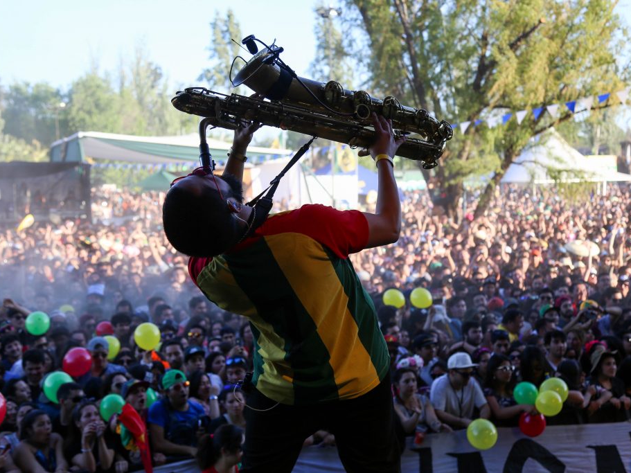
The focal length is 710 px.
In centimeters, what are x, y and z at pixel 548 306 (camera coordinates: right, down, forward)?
(288, 86, 882)

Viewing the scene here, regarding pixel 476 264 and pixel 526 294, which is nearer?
pixel 526 294

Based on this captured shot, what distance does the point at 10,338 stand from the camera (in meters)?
7.34

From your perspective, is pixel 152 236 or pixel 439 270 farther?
pixel 152 236

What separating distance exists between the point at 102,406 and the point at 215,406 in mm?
1070

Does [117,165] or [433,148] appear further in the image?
[117,165]

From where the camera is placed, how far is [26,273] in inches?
539

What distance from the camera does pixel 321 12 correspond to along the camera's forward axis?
18.3 metres

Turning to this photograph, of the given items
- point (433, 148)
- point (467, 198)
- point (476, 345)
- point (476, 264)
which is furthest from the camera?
point (467, 198)

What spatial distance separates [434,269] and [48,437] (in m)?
8.72

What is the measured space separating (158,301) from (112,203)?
2400 centimetres

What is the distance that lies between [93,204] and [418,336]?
24.4 metres

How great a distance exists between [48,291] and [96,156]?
28.2 feet

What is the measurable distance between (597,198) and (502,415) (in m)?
20.9

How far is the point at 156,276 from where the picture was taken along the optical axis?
1314 centimetres

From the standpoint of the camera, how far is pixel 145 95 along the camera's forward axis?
5740 centimetres

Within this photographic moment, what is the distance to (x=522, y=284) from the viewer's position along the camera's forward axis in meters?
11.8

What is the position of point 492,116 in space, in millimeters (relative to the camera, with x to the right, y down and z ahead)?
(4259, -2891, 17209)

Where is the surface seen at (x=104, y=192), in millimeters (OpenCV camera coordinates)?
(-10962, -2265, 36642)

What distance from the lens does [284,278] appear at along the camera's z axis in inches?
101

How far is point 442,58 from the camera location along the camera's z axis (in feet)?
59.1

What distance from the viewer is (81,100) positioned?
4811cm

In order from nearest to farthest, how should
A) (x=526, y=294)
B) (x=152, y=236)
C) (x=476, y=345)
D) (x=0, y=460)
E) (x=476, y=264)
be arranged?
(x=0, y=460)
(x=476, y=345)
(x=526, y=294)
(x=476, y=264)
(x=152, y=236)
